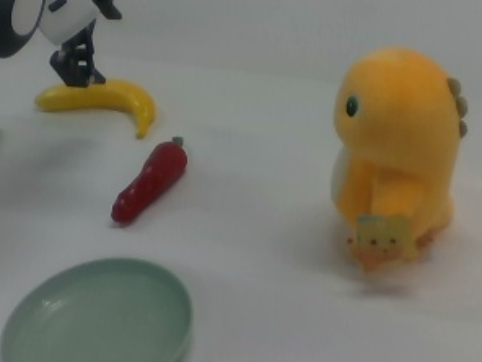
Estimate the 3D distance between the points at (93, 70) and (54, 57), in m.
0.065
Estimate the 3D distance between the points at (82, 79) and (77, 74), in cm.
1.4
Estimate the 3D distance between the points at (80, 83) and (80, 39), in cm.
5.5
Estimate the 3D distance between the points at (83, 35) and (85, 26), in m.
0.011
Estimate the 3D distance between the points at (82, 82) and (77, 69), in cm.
2.2
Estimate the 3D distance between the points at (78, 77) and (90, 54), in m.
0.033
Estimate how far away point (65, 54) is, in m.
1.177
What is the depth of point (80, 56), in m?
1.213
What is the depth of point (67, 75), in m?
1.198
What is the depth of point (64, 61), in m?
1.173
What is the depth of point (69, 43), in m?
1.183
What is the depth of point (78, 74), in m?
1.194
